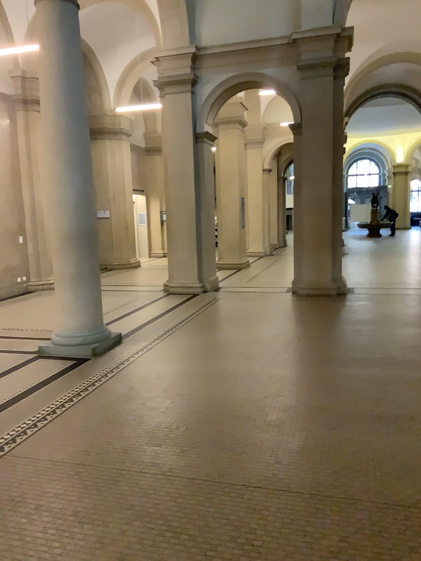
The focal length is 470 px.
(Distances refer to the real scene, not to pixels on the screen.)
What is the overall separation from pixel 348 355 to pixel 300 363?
1.84ft

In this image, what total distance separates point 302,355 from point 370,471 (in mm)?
2189

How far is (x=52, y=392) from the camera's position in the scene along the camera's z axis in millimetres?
4176

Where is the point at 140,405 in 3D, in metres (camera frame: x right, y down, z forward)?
(-0.57, 1.08, 3.84)

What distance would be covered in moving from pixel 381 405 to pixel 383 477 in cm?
105

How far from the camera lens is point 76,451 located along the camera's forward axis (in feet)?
10.2

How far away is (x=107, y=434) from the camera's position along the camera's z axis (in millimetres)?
3352

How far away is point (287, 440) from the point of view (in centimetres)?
318

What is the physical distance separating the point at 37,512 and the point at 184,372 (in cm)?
222

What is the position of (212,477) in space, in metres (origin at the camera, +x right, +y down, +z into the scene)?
(0.02, 1.20, 2.76)

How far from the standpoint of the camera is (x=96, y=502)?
8.38 ft

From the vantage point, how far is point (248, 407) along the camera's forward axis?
374 centimetres

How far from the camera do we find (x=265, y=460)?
293 cm

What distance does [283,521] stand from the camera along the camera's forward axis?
2.35m

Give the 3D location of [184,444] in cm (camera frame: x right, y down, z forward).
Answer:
(-17, 116, 316)

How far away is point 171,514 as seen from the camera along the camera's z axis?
7.97 feet
